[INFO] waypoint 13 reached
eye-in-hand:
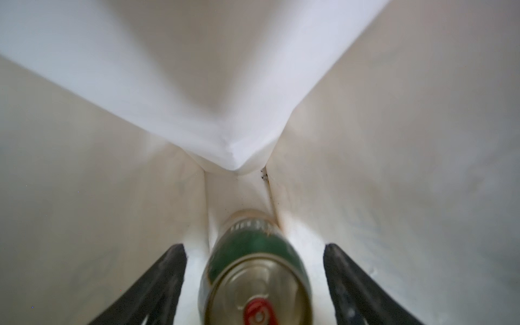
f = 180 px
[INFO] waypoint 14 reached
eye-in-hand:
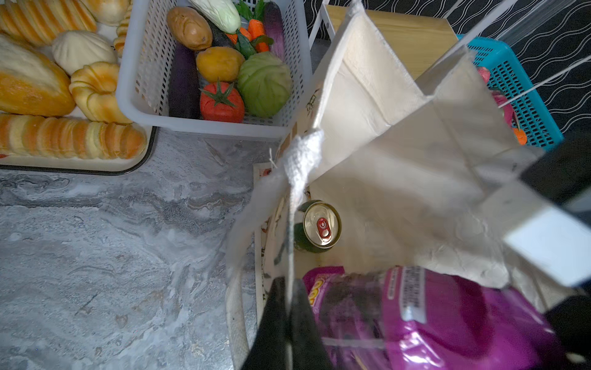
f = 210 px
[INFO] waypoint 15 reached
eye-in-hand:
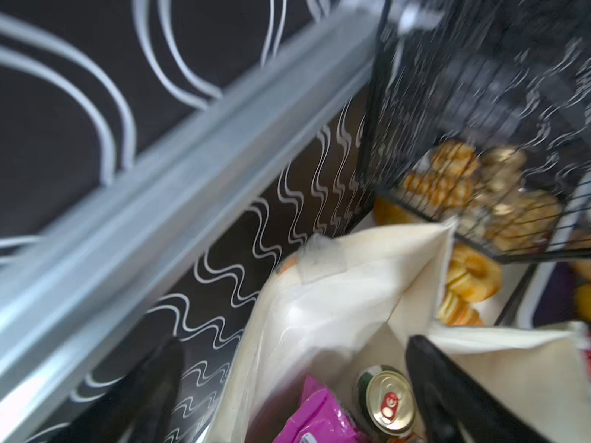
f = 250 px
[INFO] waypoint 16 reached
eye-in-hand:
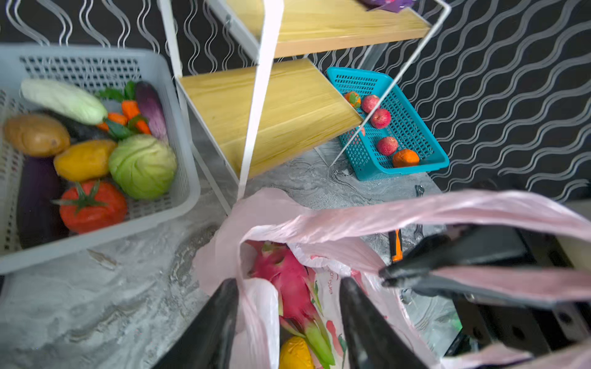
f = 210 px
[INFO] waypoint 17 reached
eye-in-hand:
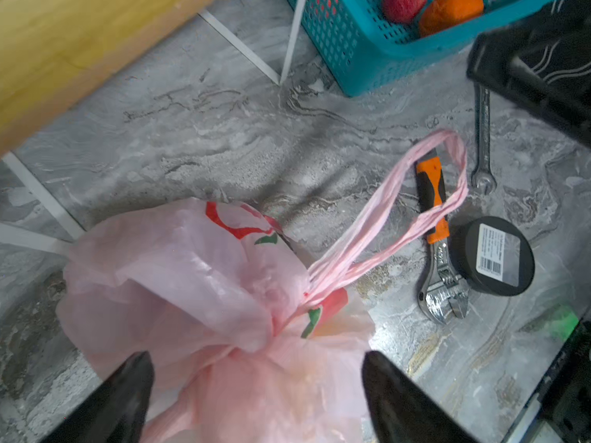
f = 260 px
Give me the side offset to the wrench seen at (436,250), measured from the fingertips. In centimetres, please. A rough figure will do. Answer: 20 cm right.
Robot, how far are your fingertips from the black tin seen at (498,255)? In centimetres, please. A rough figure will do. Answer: It's 33 cm.
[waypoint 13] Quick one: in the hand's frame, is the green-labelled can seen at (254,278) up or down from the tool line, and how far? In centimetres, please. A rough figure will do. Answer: It's 1 cm down.
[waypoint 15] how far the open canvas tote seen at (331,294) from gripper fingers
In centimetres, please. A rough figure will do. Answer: 11 cm, roughly.
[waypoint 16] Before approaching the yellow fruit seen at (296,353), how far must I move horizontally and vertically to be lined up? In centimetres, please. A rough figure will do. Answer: Adjust 1 cm right and 26 cm down.
